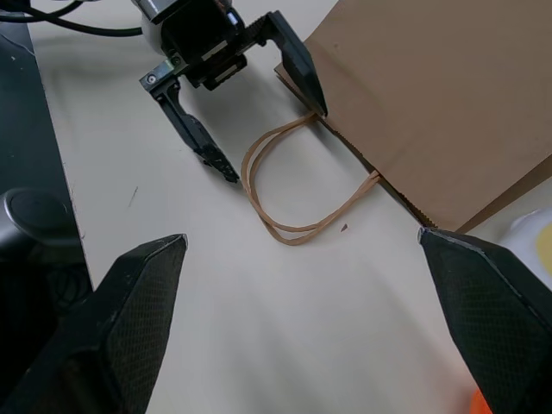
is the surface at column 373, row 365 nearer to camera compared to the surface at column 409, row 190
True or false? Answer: True
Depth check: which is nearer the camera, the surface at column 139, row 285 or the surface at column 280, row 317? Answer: The surface at column 139, row 285
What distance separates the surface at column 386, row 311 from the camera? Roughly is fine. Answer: 194 millimetres
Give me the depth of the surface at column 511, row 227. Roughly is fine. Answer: 210 millimetres
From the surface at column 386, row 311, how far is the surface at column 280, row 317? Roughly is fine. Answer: 61 millimetres
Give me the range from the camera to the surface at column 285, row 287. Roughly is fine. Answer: 201 millimetres
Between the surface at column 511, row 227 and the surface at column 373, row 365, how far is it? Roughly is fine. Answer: 123 millimetres
